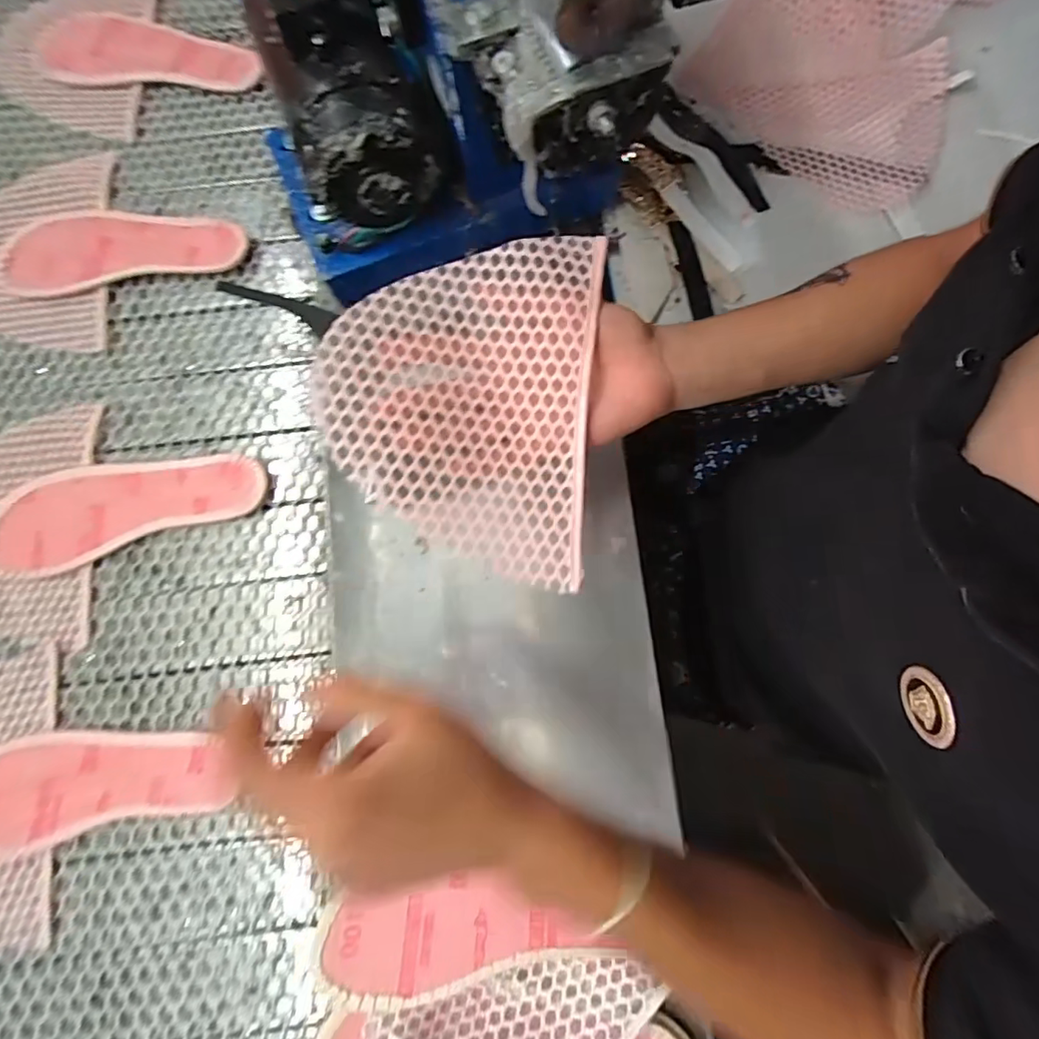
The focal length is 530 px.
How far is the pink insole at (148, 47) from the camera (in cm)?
53.5
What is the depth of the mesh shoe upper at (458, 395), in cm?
31.0
